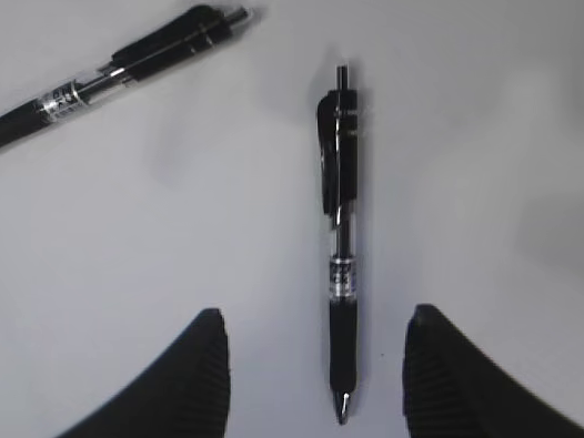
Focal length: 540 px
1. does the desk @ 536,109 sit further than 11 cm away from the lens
yep
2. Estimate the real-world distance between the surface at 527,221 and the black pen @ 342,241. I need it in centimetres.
7.3 cm
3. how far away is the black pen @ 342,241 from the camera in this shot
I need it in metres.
0.217 m
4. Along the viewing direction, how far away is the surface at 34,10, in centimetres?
22.8 cm
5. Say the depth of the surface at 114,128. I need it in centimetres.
23.3 cm
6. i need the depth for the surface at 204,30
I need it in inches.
8.3 in
